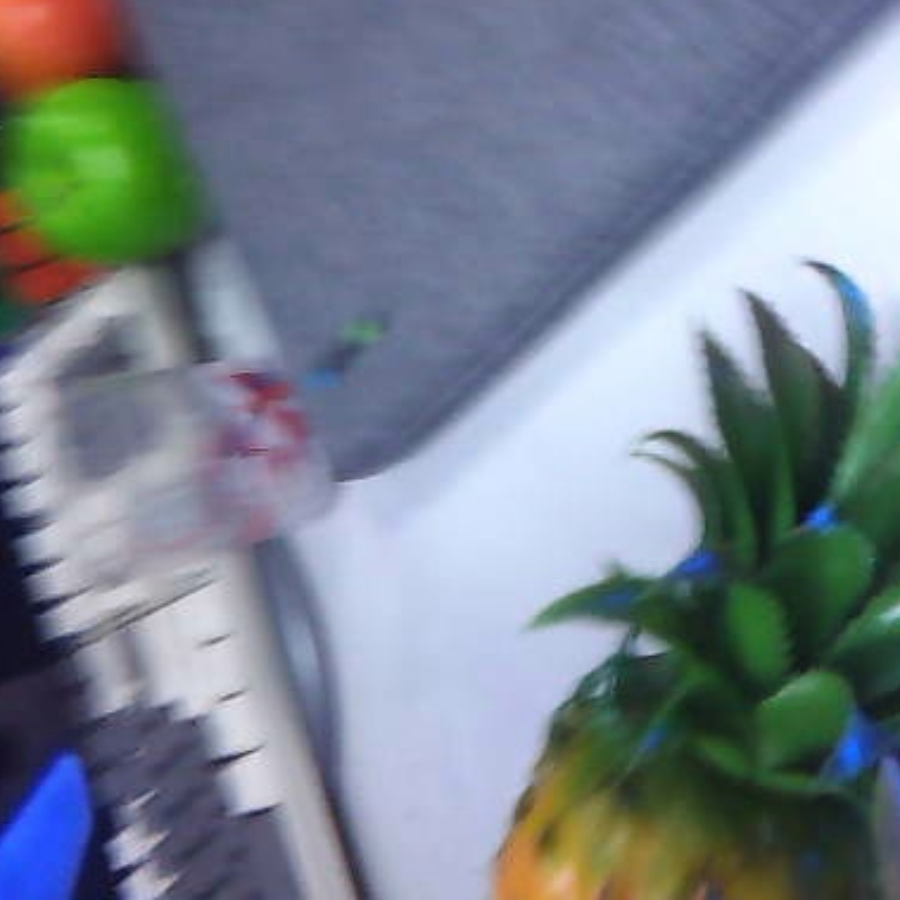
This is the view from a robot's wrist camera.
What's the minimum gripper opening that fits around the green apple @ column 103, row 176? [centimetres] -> 7.0 cm
